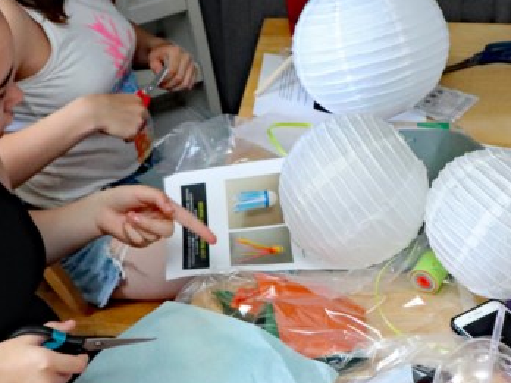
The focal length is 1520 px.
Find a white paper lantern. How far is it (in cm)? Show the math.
Position in the image: (370, 44)
Edge pixels: (295, 62), (447, 28)
Apparent span = sqrt((447 - 295)**2 + (62 - 28)**2) = 156 px
Physical span ~ 18.5 cm
Distance from the camera = focal length * physical span / apparent span = 1520 * 18.5 / 156 = 180.3 cm
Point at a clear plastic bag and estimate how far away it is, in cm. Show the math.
Position in the image: (334, 308)
Edge pixels: (178, 297), (472, 305)
Apparent span = sqrt((472 - 178)**2 + (305 - 297)**2) = 294 px
Physical span ~ 30.4 cm
Distance from the camera = focal length * physical span / apparent span = 1520 * 30.4 / 294 = 157.2 cm
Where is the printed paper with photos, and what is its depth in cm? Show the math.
Position in the image: (232, 220)
Edge pixels: (163, 190), (320, 264)
Apparent span = sqrt((320 - 163)**2 + (264 - 190)**2) = 174 px
Physical span ~ 19.4 cm
Distance from the camera = focal length * physical span / apparent span = 1520 * 19.4 / 174 = 169.5 cm
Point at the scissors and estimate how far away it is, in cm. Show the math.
Position in the image: (75, 341)
Edge pixels: (11, 335), (150, 341)
Apparent span = sqrt((150 - 11)**2 + (341 - 335)**2) = 139 px
Physical span ~ 13.1 cm
Distance from the camera = focal length * physical span / apparent span = 1520 * 13.1 / 139 = 143.3 cm
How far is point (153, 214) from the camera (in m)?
1.652
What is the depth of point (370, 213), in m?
1.554
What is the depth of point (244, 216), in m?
1.692
